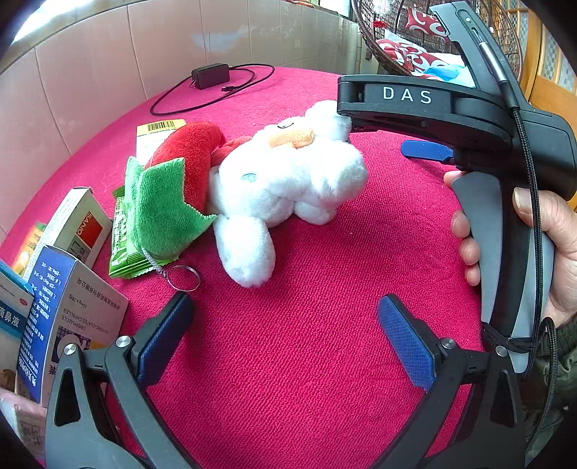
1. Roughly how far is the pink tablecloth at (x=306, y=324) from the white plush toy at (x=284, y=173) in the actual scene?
7.4cm.
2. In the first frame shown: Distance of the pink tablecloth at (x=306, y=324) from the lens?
10.5cm.
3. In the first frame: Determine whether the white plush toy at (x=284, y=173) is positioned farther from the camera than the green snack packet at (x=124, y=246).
No.
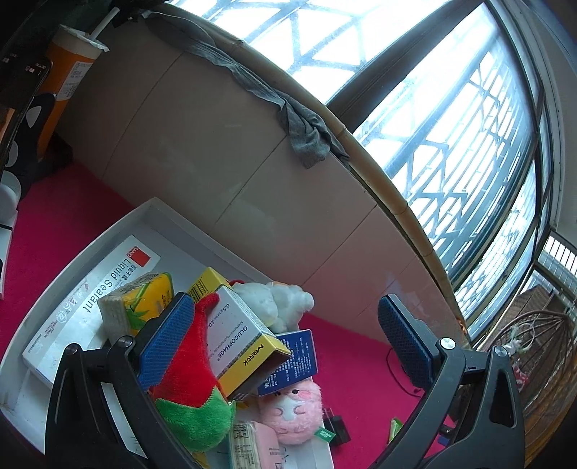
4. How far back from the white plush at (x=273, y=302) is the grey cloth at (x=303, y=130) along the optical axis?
6.4cm.
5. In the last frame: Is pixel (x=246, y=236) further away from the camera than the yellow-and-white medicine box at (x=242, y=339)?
Yes.
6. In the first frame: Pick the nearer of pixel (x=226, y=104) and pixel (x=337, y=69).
Pixel (x=226, y=104).
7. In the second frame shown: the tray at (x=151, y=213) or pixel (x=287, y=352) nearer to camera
Pixel (x=287, y=352).
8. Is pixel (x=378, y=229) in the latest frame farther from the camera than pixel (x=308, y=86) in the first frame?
Yes.
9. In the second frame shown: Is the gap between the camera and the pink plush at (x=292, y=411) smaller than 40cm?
Yes.
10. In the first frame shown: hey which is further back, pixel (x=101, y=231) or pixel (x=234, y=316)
Pixel (x=101, y=231).
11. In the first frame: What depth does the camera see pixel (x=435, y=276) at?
11.7cm.
